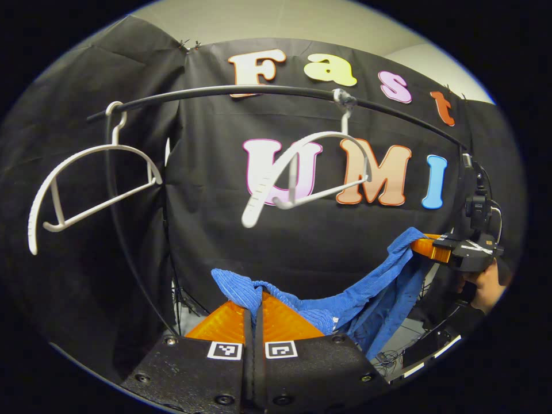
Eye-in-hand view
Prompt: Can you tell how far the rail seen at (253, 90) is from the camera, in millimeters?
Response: 213 mm

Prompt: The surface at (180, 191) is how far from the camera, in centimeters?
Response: 74.1 cm

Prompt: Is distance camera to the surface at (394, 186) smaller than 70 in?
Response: Yes

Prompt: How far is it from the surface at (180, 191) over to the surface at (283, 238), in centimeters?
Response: 52.1 cm

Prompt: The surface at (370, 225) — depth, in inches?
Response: 29.1 in

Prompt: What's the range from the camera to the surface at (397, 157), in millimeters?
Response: 644 mm

